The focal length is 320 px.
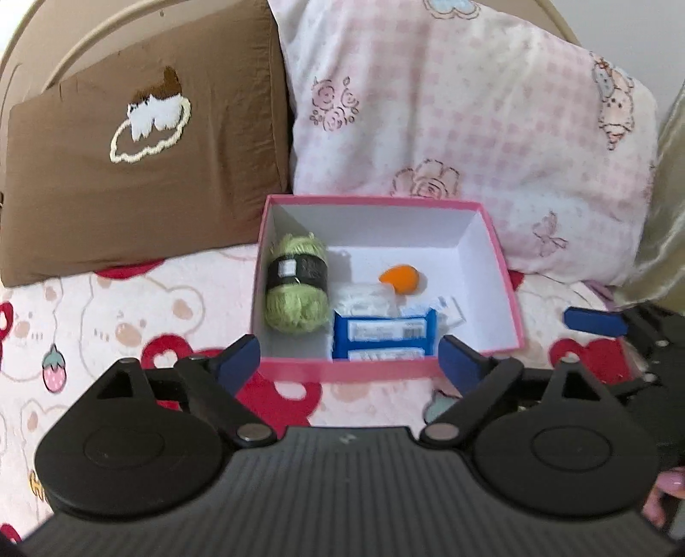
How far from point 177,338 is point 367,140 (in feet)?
1.187

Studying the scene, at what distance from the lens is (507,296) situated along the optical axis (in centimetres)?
33.6

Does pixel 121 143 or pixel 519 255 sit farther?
pixel 519 255

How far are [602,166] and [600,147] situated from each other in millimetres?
30

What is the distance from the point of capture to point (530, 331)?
16.40 inches

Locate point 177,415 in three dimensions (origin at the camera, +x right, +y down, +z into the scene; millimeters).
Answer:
(-38, 34, 59)

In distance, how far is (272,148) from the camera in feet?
1.330

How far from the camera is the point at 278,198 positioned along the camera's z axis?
15.08 inches

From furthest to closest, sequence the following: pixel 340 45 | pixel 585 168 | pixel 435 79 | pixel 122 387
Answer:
pixel 585 168 → pixel 435 79 → pixel 340 45 → pixel 122 387

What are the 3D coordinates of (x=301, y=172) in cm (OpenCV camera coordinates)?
(-6.4, -13.1, 44.2)

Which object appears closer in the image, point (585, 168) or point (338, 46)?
point (338, 46)

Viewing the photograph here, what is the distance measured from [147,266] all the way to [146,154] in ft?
0.564

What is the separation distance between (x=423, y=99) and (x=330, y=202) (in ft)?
0.583

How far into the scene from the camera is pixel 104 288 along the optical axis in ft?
1.314

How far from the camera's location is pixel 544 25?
0.307 meters

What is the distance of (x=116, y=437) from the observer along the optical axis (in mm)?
46

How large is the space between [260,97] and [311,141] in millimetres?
94

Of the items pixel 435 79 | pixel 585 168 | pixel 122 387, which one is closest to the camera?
pixel 122 387

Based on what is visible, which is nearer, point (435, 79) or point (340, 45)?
point (340, 45)

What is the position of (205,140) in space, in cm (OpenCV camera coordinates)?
(-18.1, -16.0, 36.1)

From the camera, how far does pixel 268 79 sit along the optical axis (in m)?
0.358

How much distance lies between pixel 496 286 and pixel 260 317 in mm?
281

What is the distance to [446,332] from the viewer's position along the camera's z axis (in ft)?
1.337
